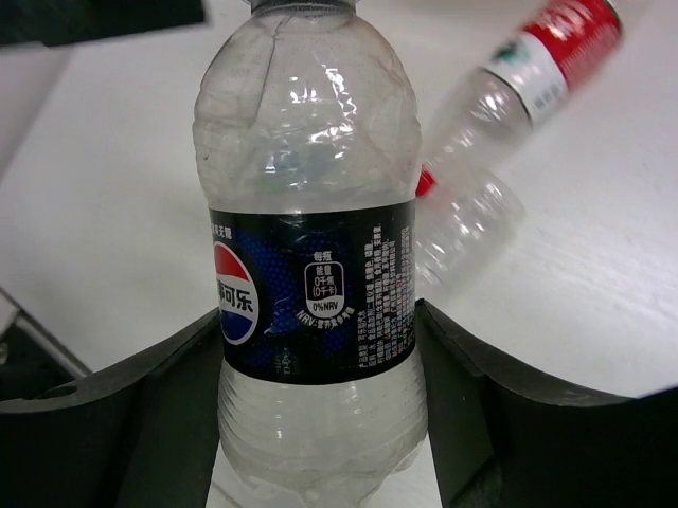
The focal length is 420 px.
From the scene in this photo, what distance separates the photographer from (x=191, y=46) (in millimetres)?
516

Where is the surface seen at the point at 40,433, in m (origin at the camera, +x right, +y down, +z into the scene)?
(-0.038, 0.022, 0.052)

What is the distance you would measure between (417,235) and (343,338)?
0.281m

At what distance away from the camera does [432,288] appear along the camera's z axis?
350mm

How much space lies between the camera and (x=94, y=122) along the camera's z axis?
0.548m

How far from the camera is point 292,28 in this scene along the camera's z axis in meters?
0.090

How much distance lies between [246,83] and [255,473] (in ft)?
0.296

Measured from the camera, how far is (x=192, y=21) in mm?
192

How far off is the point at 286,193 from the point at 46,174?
617mm

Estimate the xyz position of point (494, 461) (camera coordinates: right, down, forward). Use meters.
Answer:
(0.026, 0.035, 0.070)

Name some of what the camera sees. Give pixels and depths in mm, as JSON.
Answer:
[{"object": "dark label", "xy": [314, 285], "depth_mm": 92}]

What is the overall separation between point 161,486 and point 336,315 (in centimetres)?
5.0

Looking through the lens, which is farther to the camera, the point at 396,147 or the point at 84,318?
the point at 84,318

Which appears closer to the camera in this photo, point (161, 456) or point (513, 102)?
point (161, 456)

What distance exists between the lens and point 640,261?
304mm

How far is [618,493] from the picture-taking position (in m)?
0.044

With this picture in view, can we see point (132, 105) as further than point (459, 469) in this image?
Yes

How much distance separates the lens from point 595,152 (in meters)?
0.330
